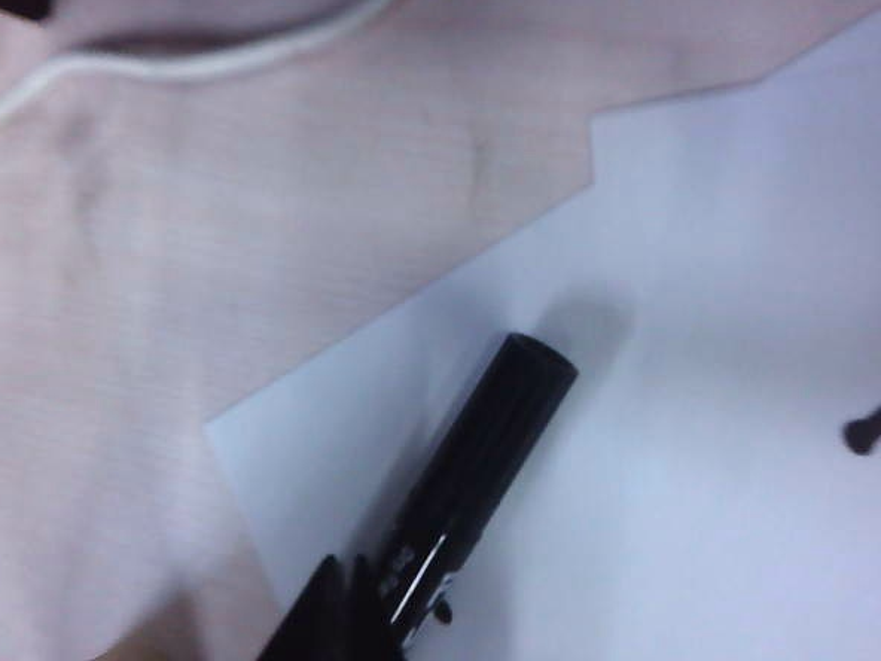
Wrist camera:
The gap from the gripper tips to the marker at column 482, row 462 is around 4 centimeters.
